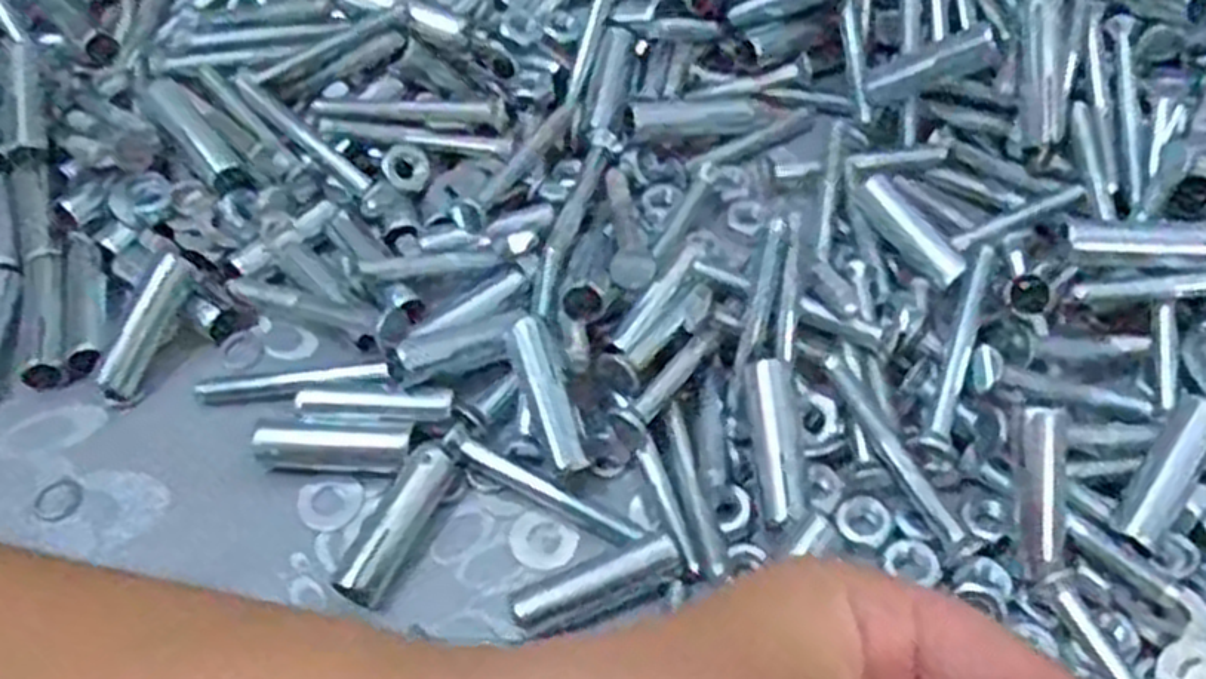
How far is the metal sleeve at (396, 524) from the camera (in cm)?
26.9
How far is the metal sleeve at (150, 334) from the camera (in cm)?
30.0
